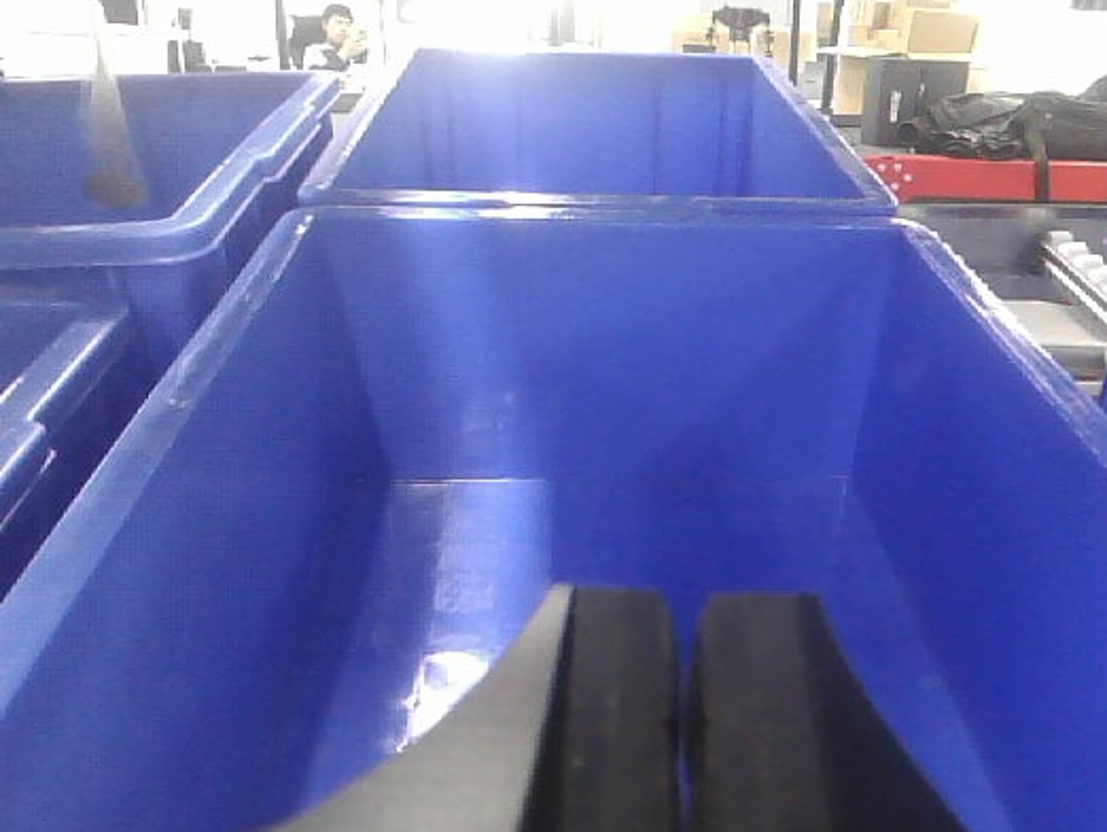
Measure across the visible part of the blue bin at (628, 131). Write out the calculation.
Physical size ≈ 33.4 cm
Endpoints: (352, 126), (837, 136)
Size in the image = √((837 − 352)² + (136 − 126)²) = 485 px
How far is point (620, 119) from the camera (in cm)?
98.7
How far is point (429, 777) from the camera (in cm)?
7.9
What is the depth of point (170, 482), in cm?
34.5
